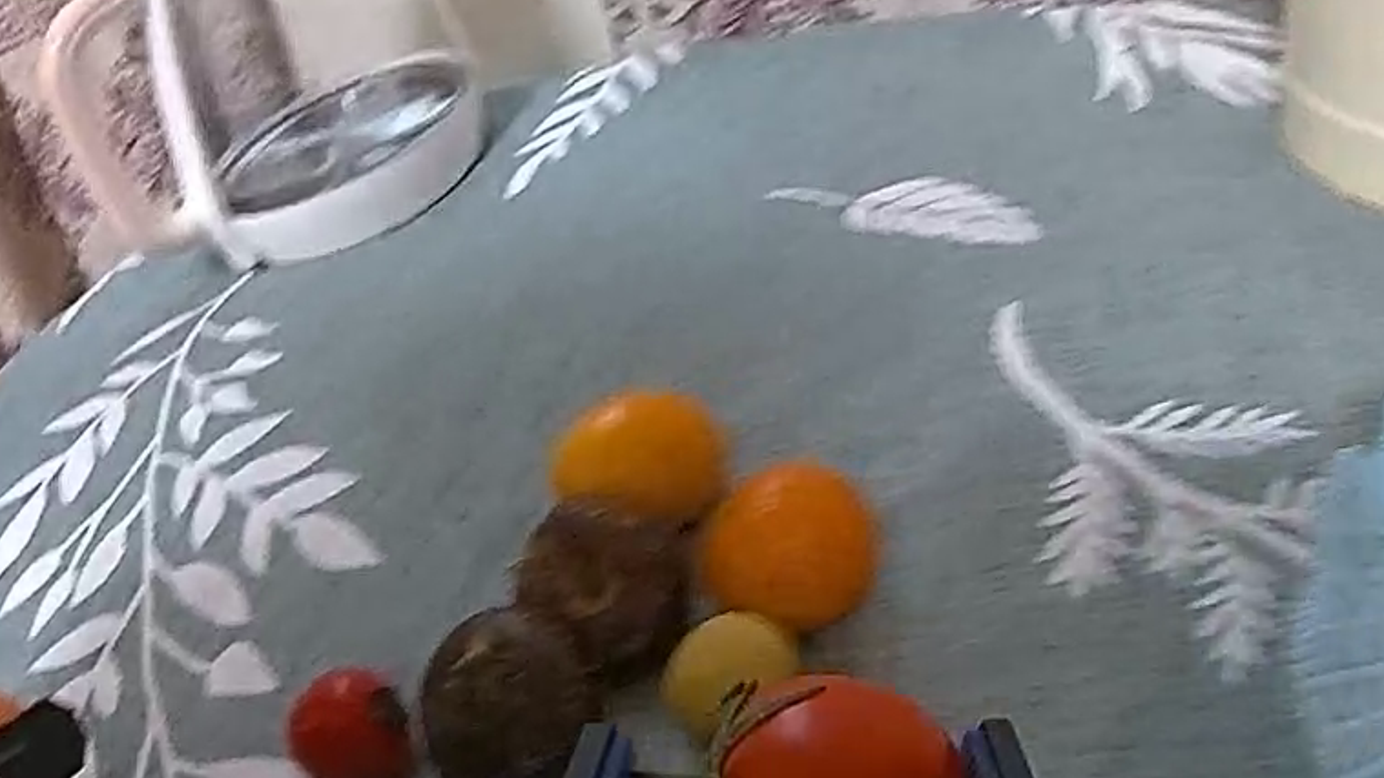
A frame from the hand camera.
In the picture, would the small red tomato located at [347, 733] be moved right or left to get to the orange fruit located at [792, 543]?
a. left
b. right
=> b.
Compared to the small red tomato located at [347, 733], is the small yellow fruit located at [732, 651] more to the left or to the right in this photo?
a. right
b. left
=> a.
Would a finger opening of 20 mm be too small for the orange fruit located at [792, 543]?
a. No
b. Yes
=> b.
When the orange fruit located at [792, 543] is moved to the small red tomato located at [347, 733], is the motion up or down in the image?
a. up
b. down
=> b.
